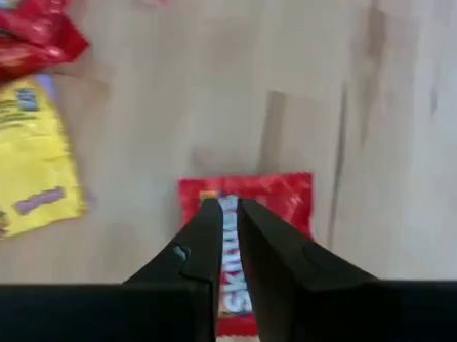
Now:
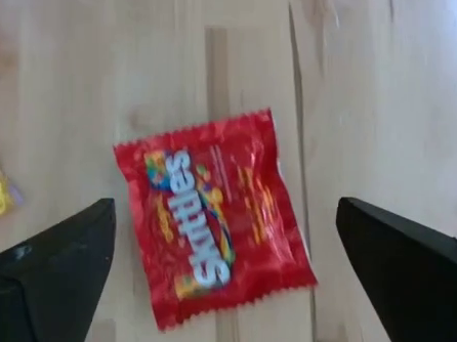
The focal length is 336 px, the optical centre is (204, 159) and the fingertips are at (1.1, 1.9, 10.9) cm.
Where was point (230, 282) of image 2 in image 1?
[253, 312]
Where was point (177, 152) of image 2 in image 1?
[229, 195]
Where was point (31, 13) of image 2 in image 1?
[130, 55]
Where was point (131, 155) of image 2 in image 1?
[191, 190]
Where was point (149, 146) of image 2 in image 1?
[207, 186]
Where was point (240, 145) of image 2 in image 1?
[282, 199]
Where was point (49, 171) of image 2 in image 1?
[119, 189]
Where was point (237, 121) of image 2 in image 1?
[283, 178]
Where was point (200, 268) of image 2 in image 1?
[230, 296]
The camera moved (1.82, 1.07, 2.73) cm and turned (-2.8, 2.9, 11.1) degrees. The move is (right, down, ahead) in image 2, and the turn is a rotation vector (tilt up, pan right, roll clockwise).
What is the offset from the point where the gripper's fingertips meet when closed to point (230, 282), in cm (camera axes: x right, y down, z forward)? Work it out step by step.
Same point in image 1: (253, 312)
Lens distortion: small
Without the rotation = (253, 312) rotated by (2.8, -2.9, -11.1) degrees = (261, 281)
Shift in x = 261 - 230 = 31 px
Pixels from centre = 261 - 204 = 57 px
Depth = (focal length × move right - pixels from centre × move ahead) / shift = (336 × 1.82 - 57 × 2.73) / 31 = (611.52 - 155.61) / 31 = 455.91 / 31 = 14.7 cm
Right of the camera = (x - centre x) × depth / focal length = (230 - 204) × 14.7 / 336 = 1.1 cm
Down from the camera = (y - centre y) × depth / focal length = (282 - 159) × 14.7 / 336 = 5.4 cm
Offset = (right, down, depth) - fingertips = (1.1, 5.4, 14.7) - (1.1, 1.9, 10.9) = (0.0, 3.5, 3.8) cm
Between the fingers? no
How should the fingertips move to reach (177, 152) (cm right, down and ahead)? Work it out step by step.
Same point in image 1: (229, 195)
Lens distortion: small
Without the rotation = (229, 195) rotated by (2.8, -2.9, -11.1) degrees = (217, 175)
Shift in x = 217 - 177 = 40 px
Pixels from centre = 217 - 204 = 13 px
Depth = (focal length × move right - pixels from centre × move ahead) / shift = (336 × 1.82 - 13 × 2.73) / 40 = (611.52 - 35.49) / 40 = 576.03 / 40 = 14.4 cm
Right of the camera = (x - centre x) × depth / focal length = (177 - 204) × 14.4 / 336 = -1.2 cm
Down from the camera = (y - centre y) × depth / focal length = (152 - 159) × 14.4 / 336 = -0.3 cm
Offset = (right, down, depth) - fingertips = (-1.2, -0.3, 14.4) - (1.1, 1.9, 10.9) = (-2.3, -2.2, 3.5) cm
Between the fingers? no
